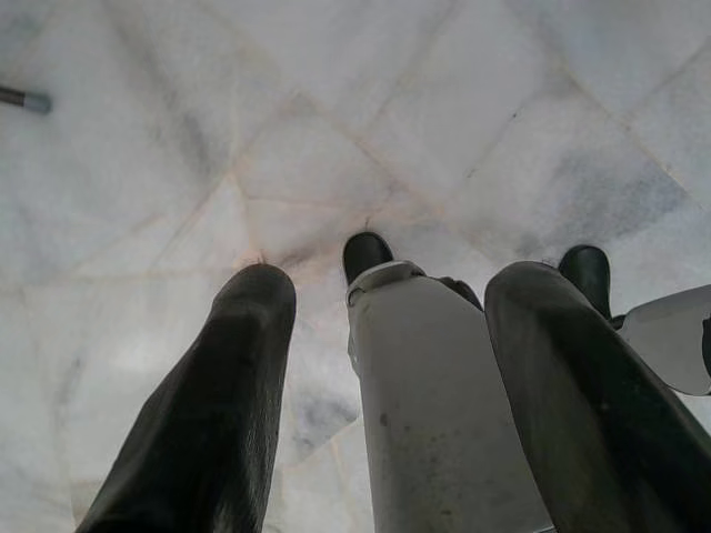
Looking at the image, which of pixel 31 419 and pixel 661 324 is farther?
pixel 31 419

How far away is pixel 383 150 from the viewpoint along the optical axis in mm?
585

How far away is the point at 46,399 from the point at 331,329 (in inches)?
17.13

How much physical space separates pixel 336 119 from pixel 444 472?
0.532 metres

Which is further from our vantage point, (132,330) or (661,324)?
(132,330)

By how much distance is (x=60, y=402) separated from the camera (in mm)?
648

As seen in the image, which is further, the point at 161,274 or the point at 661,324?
the point at 161,274

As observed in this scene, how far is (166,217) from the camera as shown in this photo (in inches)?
23.78

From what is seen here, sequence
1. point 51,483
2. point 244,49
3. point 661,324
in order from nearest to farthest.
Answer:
point 661,324 < point 244,49 < point 51,483

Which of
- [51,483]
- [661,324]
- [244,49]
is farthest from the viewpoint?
[51,483]

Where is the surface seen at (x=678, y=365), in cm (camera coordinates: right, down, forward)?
(27.5, 8.7, 37.6)

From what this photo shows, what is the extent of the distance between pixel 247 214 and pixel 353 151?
16.5 cm

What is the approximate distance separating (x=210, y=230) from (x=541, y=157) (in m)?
0.450

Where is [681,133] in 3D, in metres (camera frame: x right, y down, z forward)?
(0.423, -0.168, 0.574)

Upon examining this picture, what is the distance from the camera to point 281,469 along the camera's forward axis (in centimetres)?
65.1

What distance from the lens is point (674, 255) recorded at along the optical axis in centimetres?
60.2

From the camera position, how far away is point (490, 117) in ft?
1.892

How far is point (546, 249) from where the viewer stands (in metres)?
0.601

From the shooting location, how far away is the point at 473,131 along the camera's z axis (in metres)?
0.580

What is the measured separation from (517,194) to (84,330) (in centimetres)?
62.8

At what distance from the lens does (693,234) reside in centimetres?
59.8

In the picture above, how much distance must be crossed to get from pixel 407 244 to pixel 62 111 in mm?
488

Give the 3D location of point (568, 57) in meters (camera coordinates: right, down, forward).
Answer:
(0.271, -0.263, 0.565)
